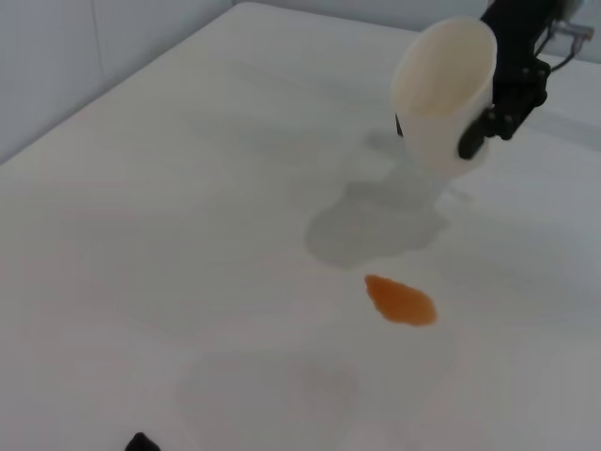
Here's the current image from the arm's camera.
(1) With y measured downward from the top of the image, whose center has the higher y number, the blot or the cup? Return JSON.
Solution: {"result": "the blot"}
(2) If this photo were flipped top to bottom, which half would the cup appear in, left or right? Return JSON.
Solution: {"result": "right"}
(3) Reading the photo row by row from the top, which of the blot or the cup would you reach first? Return JSON.
Solution: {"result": "the cup"}
